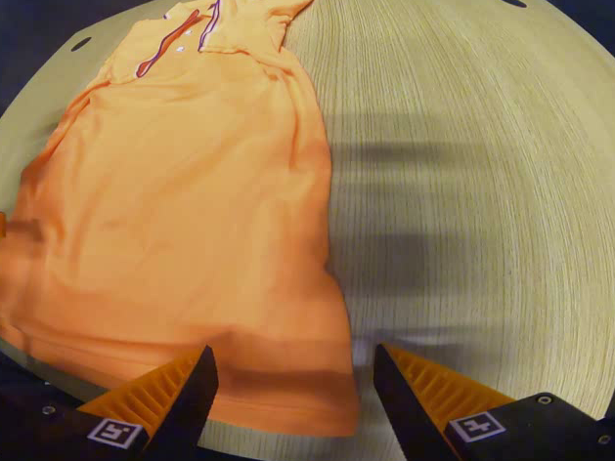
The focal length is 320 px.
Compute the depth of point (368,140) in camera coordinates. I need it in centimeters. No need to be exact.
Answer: Somewhere near 20 centimeters.
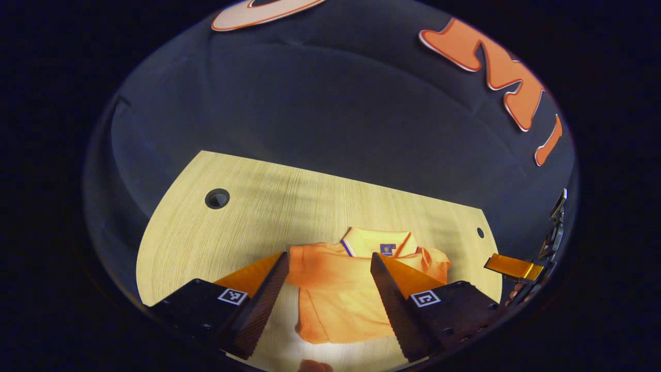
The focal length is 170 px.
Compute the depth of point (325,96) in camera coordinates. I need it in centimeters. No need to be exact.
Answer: Somewhere near 24 centimeters.
